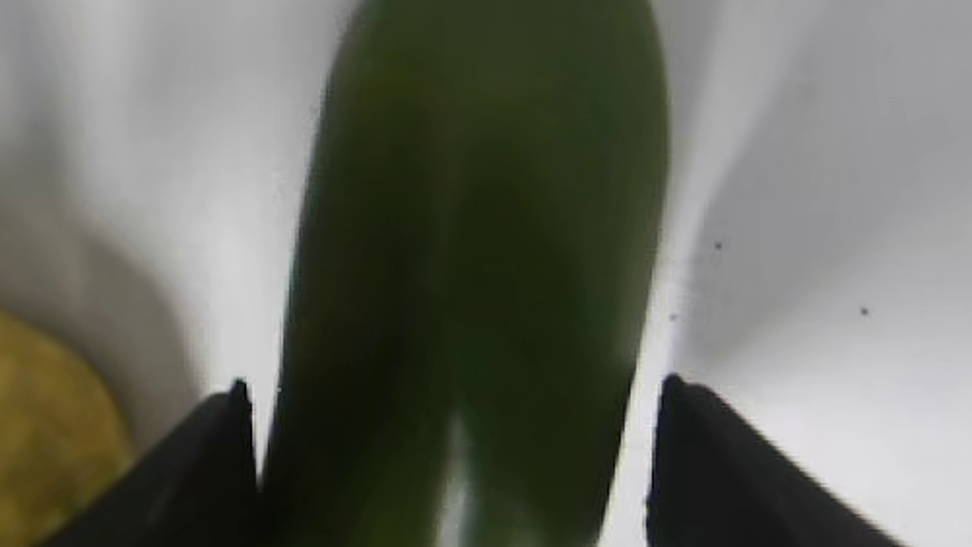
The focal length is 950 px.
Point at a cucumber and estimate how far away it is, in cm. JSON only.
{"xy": [478, 251], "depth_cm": 9.7}
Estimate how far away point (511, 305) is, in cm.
9.8
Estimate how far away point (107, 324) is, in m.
0.149
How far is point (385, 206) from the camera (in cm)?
9.9
